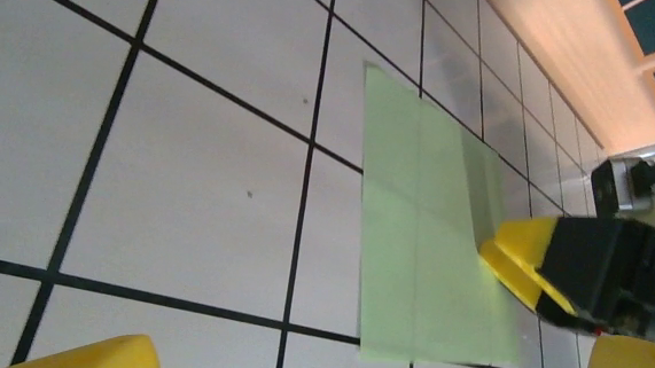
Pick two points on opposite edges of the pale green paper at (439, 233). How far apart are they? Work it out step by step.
Actual span: about 19.5 cm
Edge pixels: (438, 360), (441, 111)
Span in pixels = sqrt((441 - 438)^2 + (360 - 111)^2) = 249 px
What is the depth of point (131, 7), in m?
0.192
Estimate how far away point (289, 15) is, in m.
0.266
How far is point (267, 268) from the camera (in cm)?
21.4
